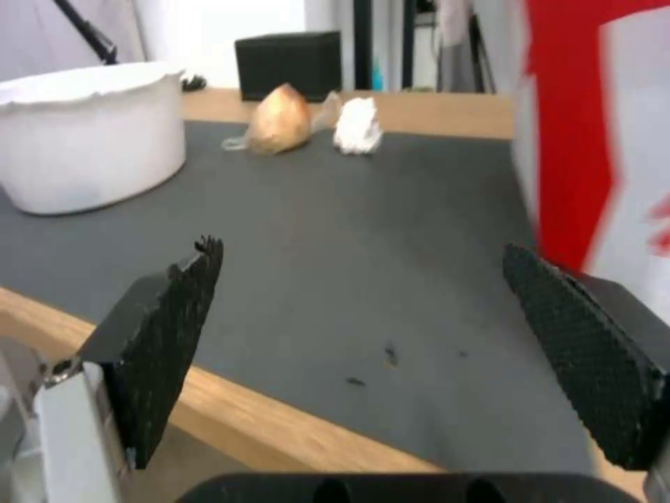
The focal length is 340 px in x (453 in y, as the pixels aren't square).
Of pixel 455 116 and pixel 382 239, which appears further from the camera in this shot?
pixel 455 116

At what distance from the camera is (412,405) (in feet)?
0.582

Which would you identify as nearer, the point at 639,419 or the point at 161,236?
the point at 639,419

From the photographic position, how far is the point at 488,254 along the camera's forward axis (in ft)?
0.881

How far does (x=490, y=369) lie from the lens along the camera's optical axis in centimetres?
18.9

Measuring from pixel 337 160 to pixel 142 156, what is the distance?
8.99 inches

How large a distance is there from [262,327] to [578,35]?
0.206 meters

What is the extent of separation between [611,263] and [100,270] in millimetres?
348

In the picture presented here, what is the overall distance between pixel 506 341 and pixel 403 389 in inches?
2.74

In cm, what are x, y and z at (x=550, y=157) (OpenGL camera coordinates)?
(11.4, 3.8, -17.9)

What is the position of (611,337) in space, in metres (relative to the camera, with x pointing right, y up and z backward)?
(0.062, -0.014, -0.076)

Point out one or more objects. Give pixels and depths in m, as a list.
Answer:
- open mat [335, 265]: 0.272 m

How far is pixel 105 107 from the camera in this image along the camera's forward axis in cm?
33.1

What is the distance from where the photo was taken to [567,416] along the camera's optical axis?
16.5 cm

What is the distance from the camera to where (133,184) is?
38.1 cm

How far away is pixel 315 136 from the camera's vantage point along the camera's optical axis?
510 mm

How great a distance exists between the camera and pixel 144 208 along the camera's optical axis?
1.199ft

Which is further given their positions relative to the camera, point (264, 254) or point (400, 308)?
point (264, 254)
